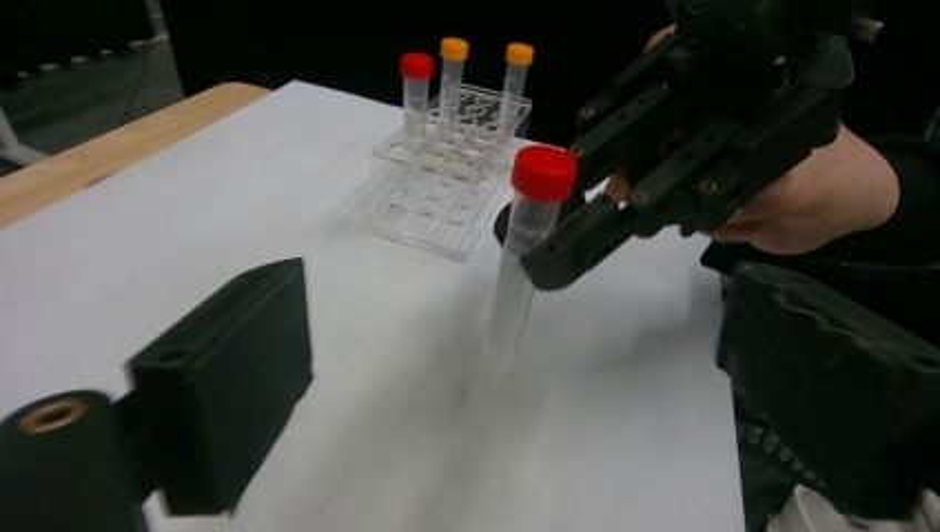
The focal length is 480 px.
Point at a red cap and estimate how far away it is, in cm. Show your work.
Location: (546, 165)
Edges: (513, 172), (575, 172)
Size in pixels = 575 - 513 = 62 px
True size ~ 2.0 cm
Depth = focal length * true size / size in pixels = 480 * 2.0 / 62 = 15.5 cm
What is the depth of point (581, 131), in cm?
20.9
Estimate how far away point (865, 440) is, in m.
0.061
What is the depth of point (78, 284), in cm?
30.6
